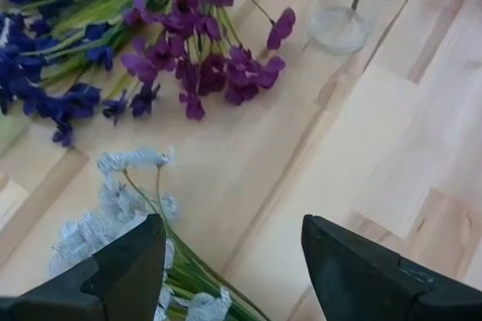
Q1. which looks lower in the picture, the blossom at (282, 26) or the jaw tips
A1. The jaw tips.

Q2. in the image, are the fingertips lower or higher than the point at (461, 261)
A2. Higher.

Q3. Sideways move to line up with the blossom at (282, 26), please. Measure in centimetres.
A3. Right by 5.6cm.

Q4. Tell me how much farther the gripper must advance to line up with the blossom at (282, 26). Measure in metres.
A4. About 0.213m.

